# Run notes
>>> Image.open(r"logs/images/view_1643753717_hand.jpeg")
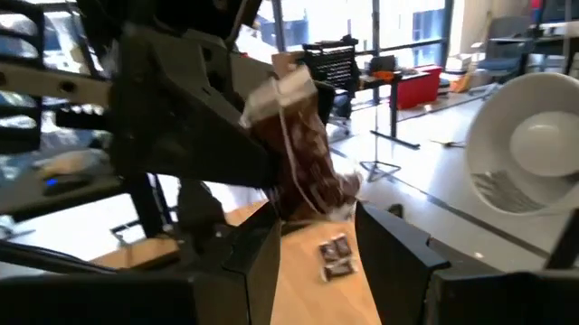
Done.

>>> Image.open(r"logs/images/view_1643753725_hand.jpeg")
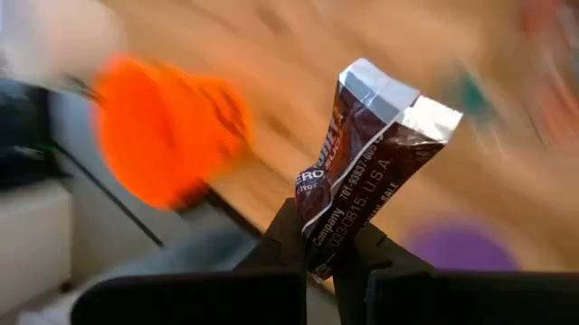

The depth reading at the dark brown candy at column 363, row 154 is 0.06 metres.
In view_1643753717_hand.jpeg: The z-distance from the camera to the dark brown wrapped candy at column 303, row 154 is 0.09 metres.
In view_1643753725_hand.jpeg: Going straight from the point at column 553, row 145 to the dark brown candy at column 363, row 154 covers 0.25 metres.
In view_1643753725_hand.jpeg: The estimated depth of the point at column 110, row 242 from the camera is 2.51 metres.
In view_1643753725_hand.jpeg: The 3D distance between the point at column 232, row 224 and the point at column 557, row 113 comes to 0.40 metres.
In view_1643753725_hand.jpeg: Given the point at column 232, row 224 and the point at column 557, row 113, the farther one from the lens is the point at column 232, row 224.
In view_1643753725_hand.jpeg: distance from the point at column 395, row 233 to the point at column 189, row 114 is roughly 0.25 metres
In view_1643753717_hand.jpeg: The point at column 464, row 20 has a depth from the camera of 4.51 metres.
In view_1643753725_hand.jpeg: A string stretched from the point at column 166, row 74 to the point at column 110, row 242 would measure 2.78 metres.
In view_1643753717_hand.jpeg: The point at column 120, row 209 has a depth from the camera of 2.59 metres.
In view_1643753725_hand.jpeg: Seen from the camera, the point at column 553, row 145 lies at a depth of 0.23 metres.
